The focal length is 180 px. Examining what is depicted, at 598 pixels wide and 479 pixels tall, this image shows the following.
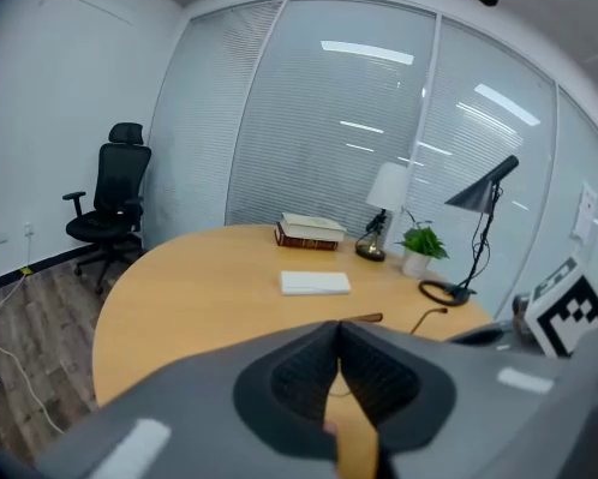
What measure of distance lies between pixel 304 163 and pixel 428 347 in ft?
3.522

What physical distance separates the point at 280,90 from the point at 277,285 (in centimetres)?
116.4

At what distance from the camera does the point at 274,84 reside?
942mm

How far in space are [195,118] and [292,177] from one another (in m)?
0.980

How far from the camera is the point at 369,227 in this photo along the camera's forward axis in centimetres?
65.8

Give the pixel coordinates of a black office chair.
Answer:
[107,213]

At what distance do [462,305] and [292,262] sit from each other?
549mm

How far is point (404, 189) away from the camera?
573 mm

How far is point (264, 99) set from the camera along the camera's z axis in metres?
0.984

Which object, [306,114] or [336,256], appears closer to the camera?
[336,256]

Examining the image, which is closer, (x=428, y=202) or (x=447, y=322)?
(x=447, y=322)

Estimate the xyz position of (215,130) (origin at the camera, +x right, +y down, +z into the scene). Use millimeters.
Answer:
(-623, -766, 1148)

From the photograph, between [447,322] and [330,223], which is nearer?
[447,322]

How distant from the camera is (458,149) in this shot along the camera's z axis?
702 mm

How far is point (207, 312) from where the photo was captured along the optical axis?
0.286 metres

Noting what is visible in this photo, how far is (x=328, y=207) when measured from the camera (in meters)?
1.027

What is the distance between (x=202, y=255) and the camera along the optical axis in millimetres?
465

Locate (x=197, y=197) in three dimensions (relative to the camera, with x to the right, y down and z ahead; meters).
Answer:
(-0.792, -0.314, 1.328)
